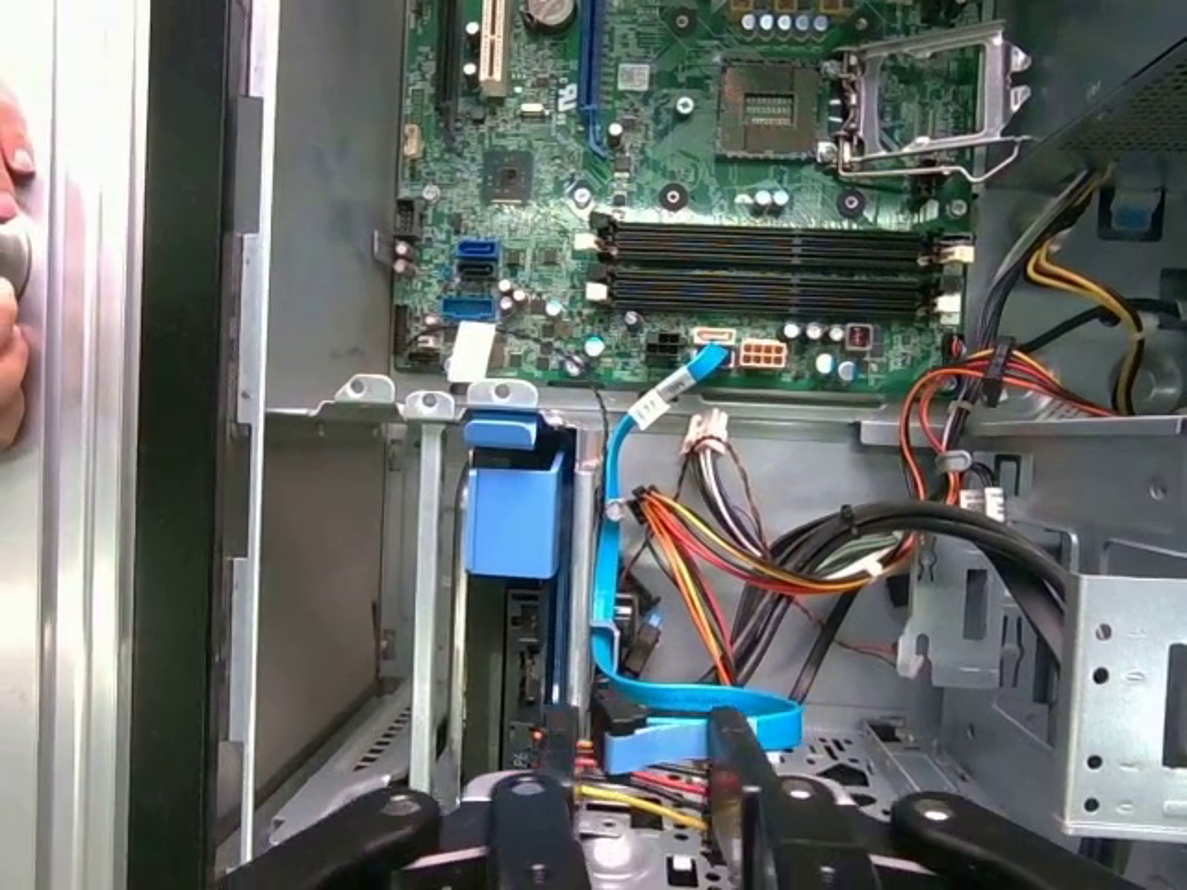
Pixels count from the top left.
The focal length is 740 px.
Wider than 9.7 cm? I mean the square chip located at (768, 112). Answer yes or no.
No.
